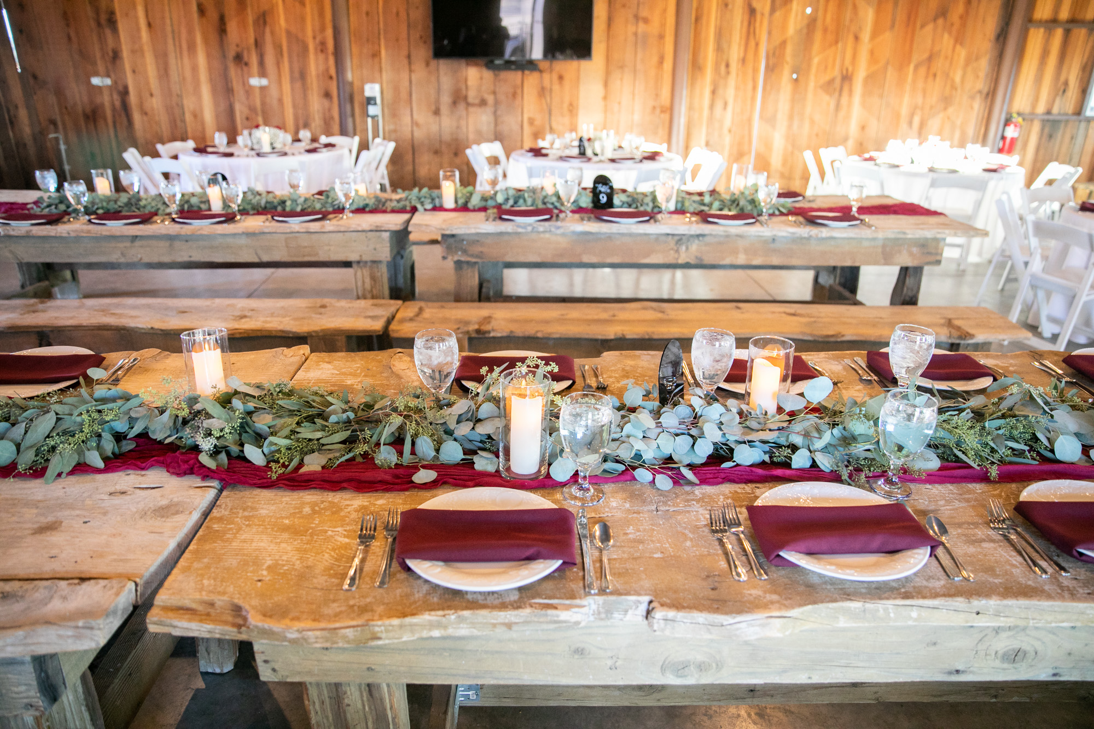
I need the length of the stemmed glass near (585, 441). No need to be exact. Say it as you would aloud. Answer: seventeen centimetres
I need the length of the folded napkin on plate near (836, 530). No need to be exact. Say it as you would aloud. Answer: twenty-five centimetres
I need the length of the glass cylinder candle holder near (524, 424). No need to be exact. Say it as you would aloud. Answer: seventeen centimetres
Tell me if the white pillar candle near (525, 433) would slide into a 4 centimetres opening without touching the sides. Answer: no
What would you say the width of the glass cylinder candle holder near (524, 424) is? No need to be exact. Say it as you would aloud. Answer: seven centimetres
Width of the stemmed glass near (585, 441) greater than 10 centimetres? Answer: no
